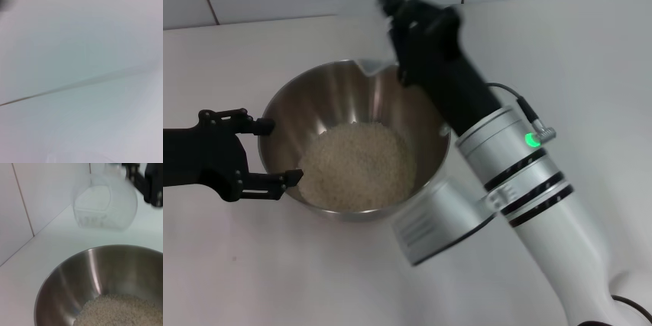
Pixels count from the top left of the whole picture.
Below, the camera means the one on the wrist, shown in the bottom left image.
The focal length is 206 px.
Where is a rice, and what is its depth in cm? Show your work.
Location: (123, 312)
Edge pixels: (82, 310), (160, 310)
Size in pixels = 160 - 82 = 78 px
Physical size ~ 12.7 cm
Distance = focal length * physical size / size in pixels = 206 * 12.7 / 78 = 33.5 cm
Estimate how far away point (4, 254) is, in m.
0.483
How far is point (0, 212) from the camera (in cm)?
45.1
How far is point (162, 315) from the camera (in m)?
0.329
